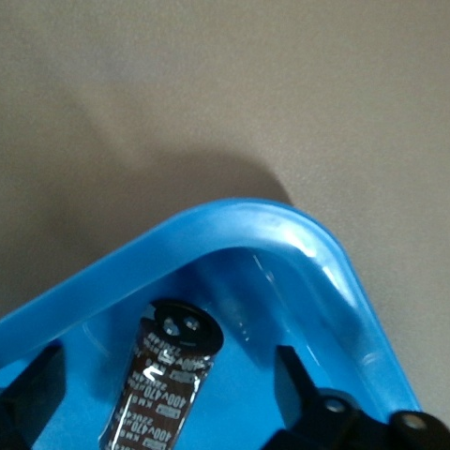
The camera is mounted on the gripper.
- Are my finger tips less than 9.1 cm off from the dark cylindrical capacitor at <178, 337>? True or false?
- True.
